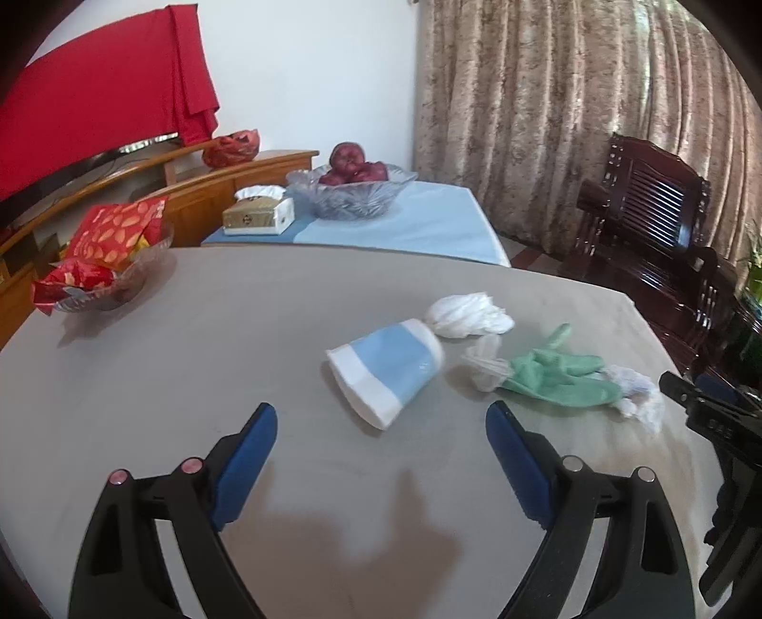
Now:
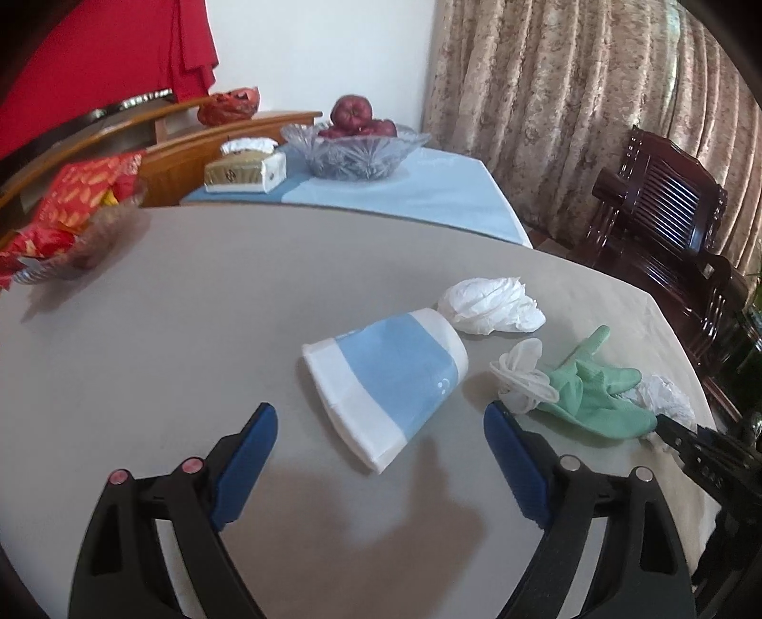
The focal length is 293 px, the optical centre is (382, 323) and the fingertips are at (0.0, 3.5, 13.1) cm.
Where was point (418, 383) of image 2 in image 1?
[407, 367]
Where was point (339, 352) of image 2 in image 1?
[352, 351]
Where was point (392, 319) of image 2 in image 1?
[388, 327]
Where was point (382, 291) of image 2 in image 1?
[381, 311]
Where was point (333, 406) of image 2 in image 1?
[350, 386]
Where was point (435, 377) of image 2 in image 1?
[418, 363]
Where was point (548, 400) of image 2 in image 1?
[507, 377]
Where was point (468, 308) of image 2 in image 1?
[445, 318]
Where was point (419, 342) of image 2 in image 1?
[407, 341]
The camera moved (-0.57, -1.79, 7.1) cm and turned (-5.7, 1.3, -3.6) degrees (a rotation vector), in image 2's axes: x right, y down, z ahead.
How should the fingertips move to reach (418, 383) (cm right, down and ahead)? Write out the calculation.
In image 1: (407, 367)
Lens distortion: small
Without the rotation = (407, 367) rotated by (5.7, -1.3, 3.6) degrees = (398, 339)
Disparity in y = 339 - 383 = -44 px
Pixels from centre = 339 - 323 = 16 px
Depth = (focal length * move down - pixels from centre * move ahead) / disparity = (293 * (-1.79) - 16 * 7.1) / (-44) = (-524.47 - 113.6) / (-44) = -638.07 / (-44) = 14.5 cm
Right of the camera = (x - centre x) * depth / focal length = (418 - 382) * 14.5 / 293 = 1.8 cm
Down from the camera = (y - centre y) * depth / focal length = (383 - 323) * 14.5 / 293 = 3.0 cm
Offset = (right, down, depth) - fingertips = (1.8, 3.0, 14.5) - (0.0, 3.5, 13.1) = (1.8, -0.5, 1.4) cm
Between the fingers? maybe
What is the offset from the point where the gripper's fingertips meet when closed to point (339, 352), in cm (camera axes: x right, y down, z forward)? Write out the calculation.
In image 1: (352, 351)
Lens distortion: small
Without the rotation = (352, 351) rotated by (5.7, -1.3, 3.6) degrees = (345, 320)
Disparity in y = 320 - 352 = -32 px
Pixels from centre = 320 - 323 = -3 px
Depth = (focal length * move down - pixels from centre * move ahead) / disparity = (293 * (-1.79) - (-3) * 7.1) / (-32) = (-524.47 - (-21.3)) / (-32) = -503.17 / (-32) = 15.7 cm
Right of the camera = (x - centre x) * depth / focal length = (339 - 382) * 15.7 / 293 = -2.3 cm
Down from the camera = (y - centre y) * depth / focal length = (352 - 323) * 15.7 / 293 = 1.6 cm
Offset = (right, down, depth) - fingertips = (-2.3, 1.6, 15.7) - (0.0, 3.5, 13.1) = (-2.3, -1.9, 2.6) cm
Between the fingers? no
